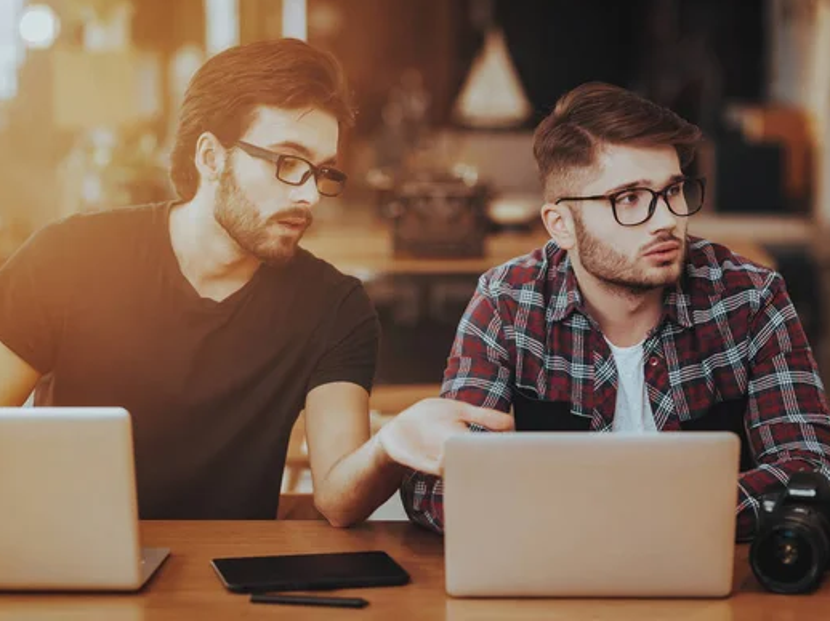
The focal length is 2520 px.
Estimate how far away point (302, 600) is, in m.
2.95
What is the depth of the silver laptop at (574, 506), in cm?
287.0
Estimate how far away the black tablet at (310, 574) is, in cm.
304.6
